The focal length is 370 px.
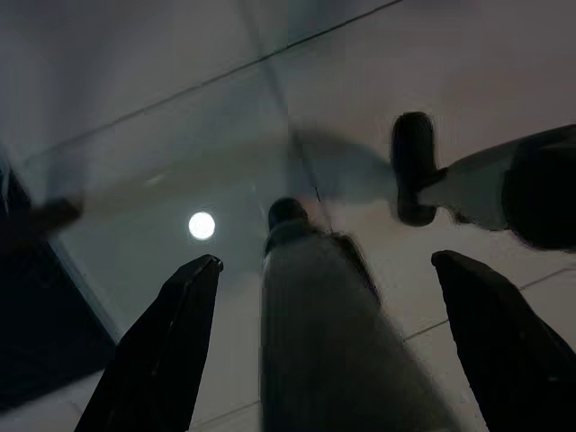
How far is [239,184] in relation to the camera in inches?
22.75

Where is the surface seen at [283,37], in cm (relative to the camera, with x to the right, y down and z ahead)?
(-1.2, -26.3, 53.8)

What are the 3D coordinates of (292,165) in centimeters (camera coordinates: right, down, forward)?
(0.1, -8.0, 57.8)

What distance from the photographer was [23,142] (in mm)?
545

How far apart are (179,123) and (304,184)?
0.213 m

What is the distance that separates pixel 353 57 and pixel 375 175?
0.183m

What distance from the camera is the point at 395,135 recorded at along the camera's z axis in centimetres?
56.4

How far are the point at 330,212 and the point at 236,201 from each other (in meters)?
0.154

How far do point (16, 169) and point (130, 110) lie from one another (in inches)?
7.70

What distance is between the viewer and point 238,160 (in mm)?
570

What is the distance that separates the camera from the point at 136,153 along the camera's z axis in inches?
22.00

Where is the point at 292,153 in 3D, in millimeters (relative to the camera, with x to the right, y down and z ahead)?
(1, -97, 574)

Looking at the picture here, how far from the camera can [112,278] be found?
1.965ft

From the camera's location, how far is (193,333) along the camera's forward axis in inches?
3.44

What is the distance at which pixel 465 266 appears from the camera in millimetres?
95

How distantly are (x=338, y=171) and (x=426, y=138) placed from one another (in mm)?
139

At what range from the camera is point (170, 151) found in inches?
22.09

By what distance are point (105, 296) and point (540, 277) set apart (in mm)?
736
